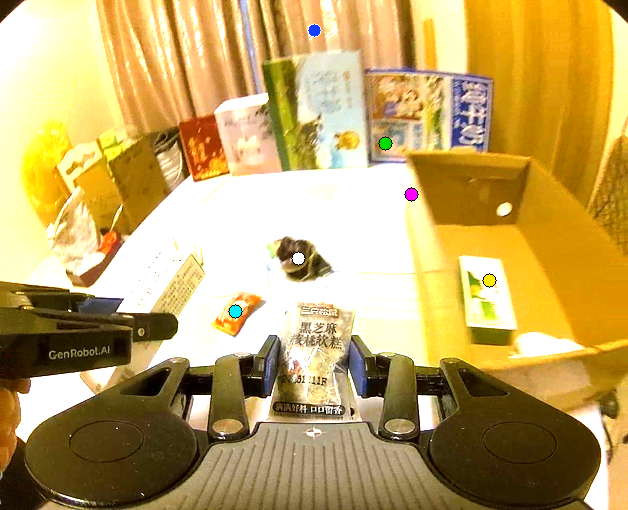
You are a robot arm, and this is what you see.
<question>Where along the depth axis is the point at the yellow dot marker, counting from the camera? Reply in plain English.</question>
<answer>The camera is 31.3 cm from the point at the yellow dot marker.</answer>
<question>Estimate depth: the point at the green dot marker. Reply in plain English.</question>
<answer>About 62.4 cm.</answer>
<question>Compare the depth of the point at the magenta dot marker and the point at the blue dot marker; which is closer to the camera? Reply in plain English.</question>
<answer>The point at the magenta dot marker, I think.</answer>
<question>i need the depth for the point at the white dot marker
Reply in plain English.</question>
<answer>About 39.5 cm from the camera.</answer>
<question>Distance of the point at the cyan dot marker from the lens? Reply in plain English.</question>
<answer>That's 36.4 cm.</answer>
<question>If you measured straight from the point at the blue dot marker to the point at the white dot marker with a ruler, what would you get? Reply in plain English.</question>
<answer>Around 137.7 cm.</answer>
